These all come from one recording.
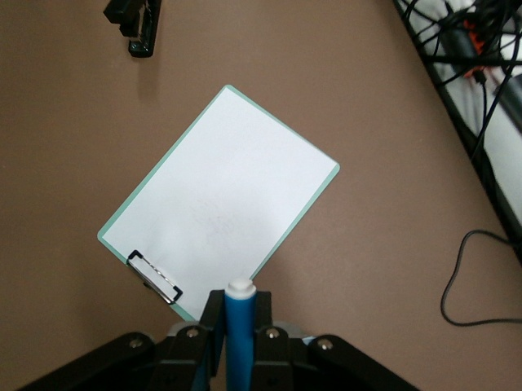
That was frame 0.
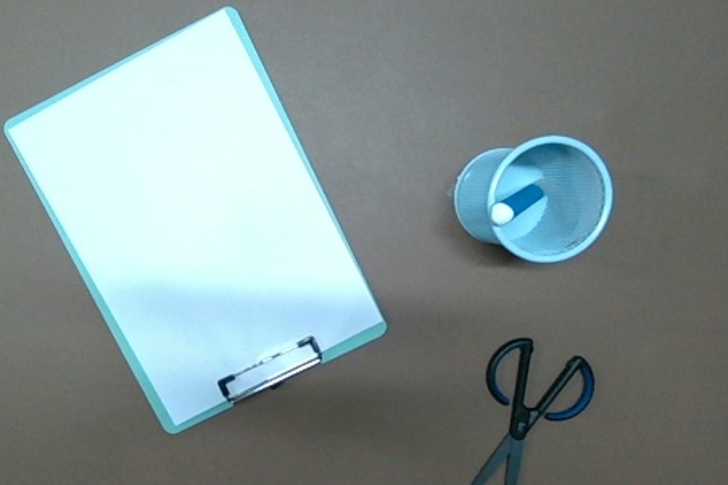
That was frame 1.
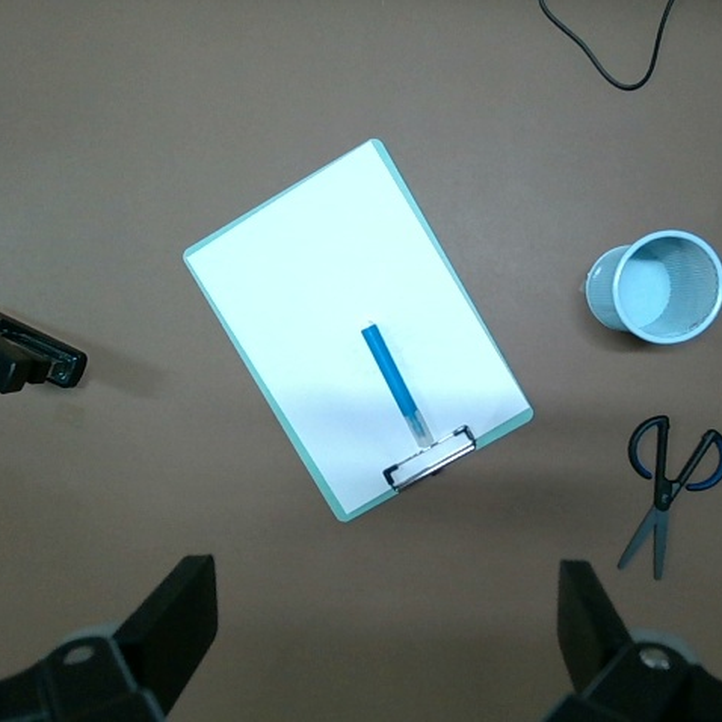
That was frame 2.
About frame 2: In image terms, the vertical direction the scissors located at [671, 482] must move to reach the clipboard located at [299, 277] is up.
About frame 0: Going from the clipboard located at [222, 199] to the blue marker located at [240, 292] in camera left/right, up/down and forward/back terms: 1.9 inches right, 1.6 inches down and 12.4 inches back.
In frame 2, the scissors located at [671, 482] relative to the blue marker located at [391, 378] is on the right.
